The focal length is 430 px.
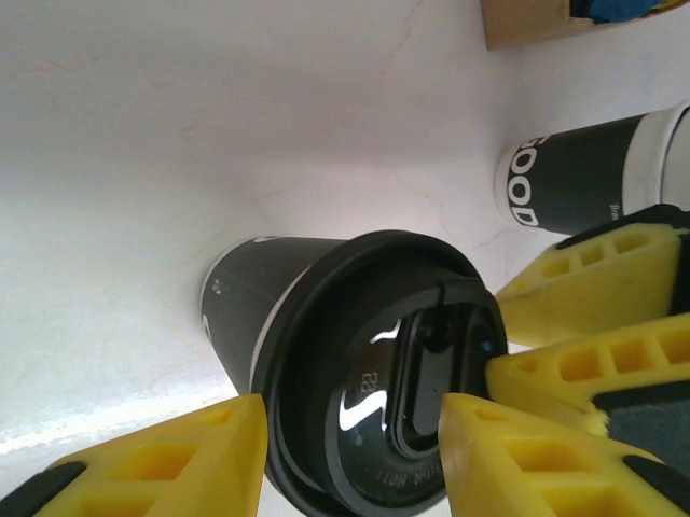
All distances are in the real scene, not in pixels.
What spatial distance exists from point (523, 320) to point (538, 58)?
0.26 metres

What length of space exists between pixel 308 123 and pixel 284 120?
0.047 ft

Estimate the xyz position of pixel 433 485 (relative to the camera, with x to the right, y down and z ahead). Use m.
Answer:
(0.025, 0.065, 0.120)

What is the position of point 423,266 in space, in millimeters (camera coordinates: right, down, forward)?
(22, 2, 120)

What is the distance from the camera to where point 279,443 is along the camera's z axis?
10.3 cm

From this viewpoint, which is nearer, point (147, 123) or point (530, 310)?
point (530, 310)

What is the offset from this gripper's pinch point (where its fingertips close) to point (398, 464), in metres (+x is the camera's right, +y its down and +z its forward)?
(0.012, 0.020, 0.019)

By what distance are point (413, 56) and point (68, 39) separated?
0.584 ft

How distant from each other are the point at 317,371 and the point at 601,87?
1.311 feet

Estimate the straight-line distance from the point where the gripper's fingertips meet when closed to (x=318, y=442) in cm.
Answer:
1.2

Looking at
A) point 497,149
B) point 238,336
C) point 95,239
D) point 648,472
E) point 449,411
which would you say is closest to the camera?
point 648,472

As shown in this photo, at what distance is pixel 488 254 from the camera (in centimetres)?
31.5

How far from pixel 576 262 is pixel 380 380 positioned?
0.280 feet

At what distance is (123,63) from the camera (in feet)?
0.57

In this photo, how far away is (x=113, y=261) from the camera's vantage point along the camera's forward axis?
0.18 metres

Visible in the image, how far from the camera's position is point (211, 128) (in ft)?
0.64

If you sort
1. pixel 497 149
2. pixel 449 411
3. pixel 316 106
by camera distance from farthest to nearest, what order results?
1. pixel 497 149
2. pixel 316 106
3. pixel 449 411

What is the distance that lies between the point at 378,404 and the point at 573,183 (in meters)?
0.21

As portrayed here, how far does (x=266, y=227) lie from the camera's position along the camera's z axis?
0.710 feet

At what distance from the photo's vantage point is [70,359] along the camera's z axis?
0.17 meters

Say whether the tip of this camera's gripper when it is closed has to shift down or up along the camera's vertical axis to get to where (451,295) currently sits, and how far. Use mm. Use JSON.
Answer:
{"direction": "up", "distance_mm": 25}

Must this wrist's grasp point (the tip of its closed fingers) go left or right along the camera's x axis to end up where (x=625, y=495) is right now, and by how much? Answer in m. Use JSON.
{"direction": "right", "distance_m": 0.035}

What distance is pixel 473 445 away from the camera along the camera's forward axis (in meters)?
0.07

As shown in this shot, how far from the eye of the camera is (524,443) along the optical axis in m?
0.07

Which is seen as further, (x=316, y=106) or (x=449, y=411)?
(x=316, y=106)

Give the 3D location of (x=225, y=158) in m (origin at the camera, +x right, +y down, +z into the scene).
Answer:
(-0.057, -0.047, 0.200)

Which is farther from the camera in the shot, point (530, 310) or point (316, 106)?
point (316, 106)
